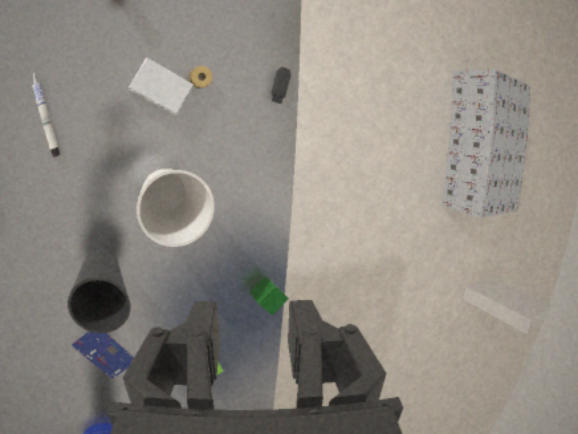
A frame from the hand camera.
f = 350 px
Length of the straight line joining the block at pixel (161, 86) and the gear at pixel (203, 73)? Use millimetres. Just the number. Answer: 55
Length of the straight line joining the cup at pixel (174, 207) and the pen at pixel (45, 117)? Use millimetres. Just the number. Answer: 192
Length of the straight line joining the plug at pixel (280, 84) and the cube at pixel (269, 296)? Use millimetres. Just the number. Answer: 287
